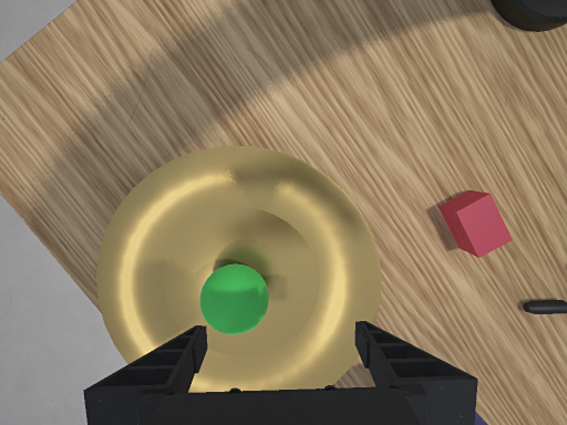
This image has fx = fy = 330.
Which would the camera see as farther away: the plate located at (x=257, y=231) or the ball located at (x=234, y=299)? the plate
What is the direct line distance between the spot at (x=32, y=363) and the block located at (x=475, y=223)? 138.3 centimetres
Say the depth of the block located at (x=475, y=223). 25.4 centimetres
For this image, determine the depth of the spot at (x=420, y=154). 27.5 centimetres
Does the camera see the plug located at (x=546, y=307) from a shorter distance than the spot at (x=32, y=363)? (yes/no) yes
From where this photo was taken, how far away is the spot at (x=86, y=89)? 26.4 centimetres
